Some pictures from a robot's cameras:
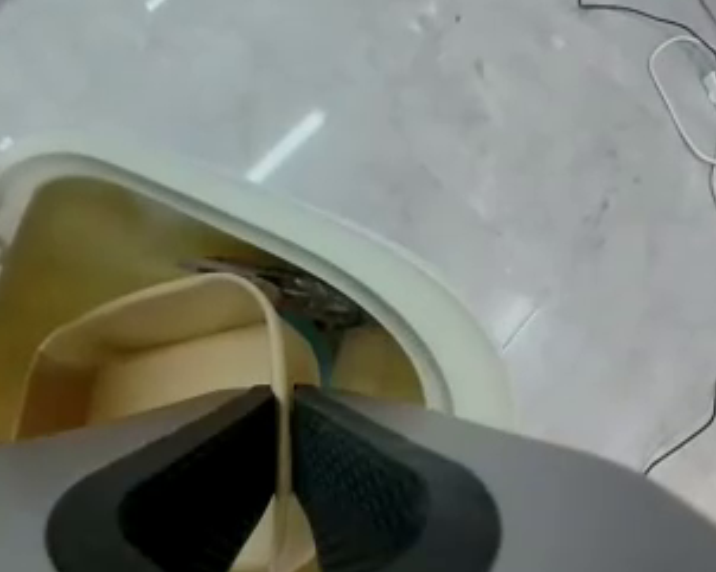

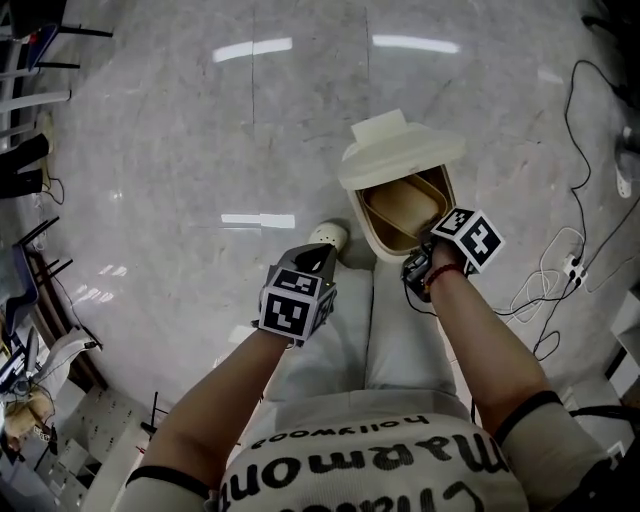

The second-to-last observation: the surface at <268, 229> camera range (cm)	11.8
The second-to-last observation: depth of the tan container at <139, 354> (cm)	16.0
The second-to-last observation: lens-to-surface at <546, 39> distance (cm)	50.6
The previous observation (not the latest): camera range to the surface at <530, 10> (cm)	50.9
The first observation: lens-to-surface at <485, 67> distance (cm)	50.5
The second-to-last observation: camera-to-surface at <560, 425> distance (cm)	48.0
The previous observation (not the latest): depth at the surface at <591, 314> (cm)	49.0
